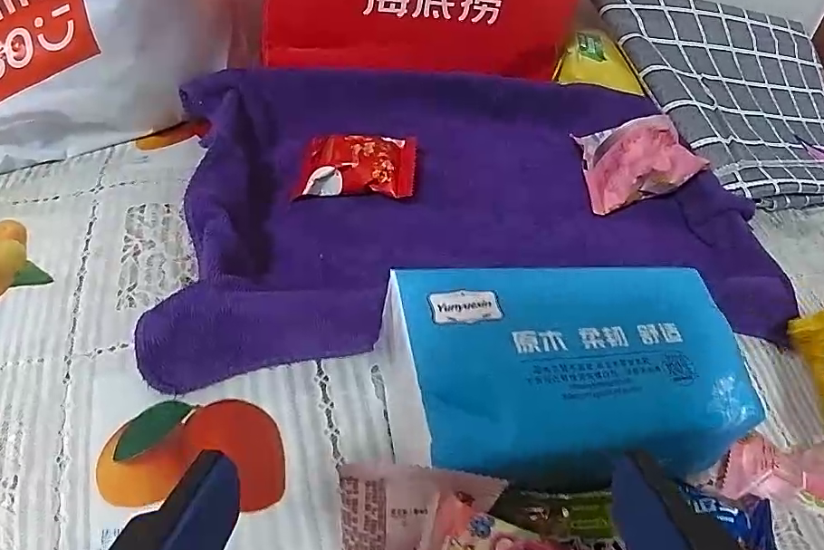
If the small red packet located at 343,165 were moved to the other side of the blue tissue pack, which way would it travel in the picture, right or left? right
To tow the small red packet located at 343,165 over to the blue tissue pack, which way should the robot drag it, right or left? right
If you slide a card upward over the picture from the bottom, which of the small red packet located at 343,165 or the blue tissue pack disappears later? the small red packet
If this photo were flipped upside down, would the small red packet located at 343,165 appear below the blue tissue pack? yes
